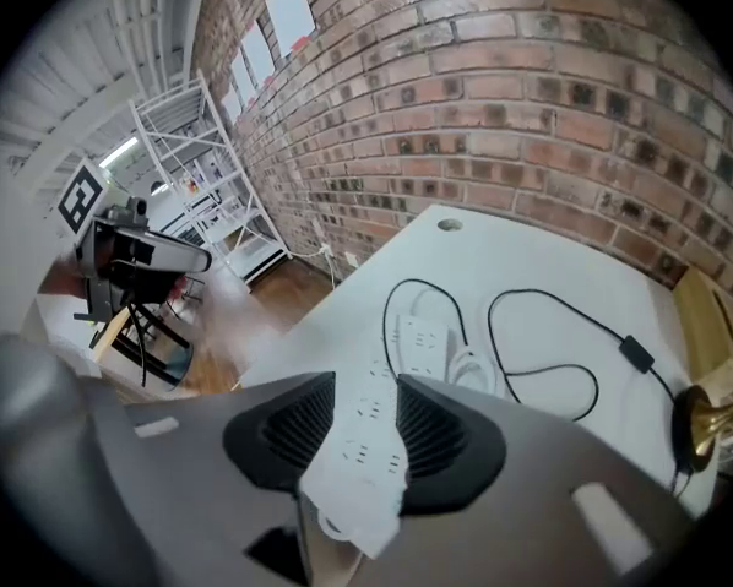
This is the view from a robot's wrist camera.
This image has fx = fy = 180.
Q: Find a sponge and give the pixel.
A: can't see any sponge
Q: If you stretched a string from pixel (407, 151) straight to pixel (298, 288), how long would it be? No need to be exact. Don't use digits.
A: fifty-seven inches
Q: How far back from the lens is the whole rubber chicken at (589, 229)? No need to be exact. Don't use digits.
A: not in view
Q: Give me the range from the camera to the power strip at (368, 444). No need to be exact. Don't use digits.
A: seven inches
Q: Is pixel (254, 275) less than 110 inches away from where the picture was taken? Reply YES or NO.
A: YES
